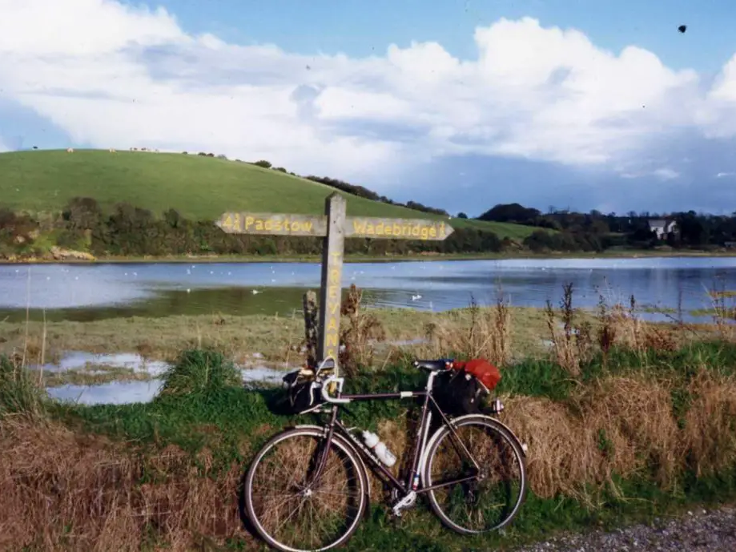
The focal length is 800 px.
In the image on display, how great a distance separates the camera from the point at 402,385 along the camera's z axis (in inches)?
275

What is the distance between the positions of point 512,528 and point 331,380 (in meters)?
1.94

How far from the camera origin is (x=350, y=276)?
2068 inches

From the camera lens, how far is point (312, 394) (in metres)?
5.73

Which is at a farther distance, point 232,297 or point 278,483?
point 232,297

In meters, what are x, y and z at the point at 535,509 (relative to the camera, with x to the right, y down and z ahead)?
(1.37, 1.92, 6.58)

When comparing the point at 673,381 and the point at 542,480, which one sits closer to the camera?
the point at 542,480

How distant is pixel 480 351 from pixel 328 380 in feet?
9.09

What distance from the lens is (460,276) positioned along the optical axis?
5855cm

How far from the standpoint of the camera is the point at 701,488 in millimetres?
7290

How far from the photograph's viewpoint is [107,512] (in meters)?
5.41

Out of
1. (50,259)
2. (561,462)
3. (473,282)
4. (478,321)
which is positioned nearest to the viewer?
(561,462)

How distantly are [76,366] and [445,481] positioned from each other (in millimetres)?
11206

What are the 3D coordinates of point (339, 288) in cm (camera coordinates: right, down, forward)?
(-26, 12, 718)

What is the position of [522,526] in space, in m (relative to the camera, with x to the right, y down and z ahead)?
(1.22, 1.99, 6.34)

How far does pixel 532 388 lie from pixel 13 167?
79373mm

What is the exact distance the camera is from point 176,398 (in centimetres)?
652

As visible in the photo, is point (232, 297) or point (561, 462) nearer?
point (561, 462)

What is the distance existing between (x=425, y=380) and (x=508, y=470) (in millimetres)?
1128

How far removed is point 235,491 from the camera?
573 cm

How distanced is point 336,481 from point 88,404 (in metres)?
2.30

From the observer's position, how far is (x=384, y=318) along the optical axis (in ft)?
81.8

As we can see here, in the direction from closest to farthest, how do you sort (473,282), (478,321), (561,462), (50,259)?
1. (561,462)
2. (478,321)
3. (473,282)
4. (50,259)
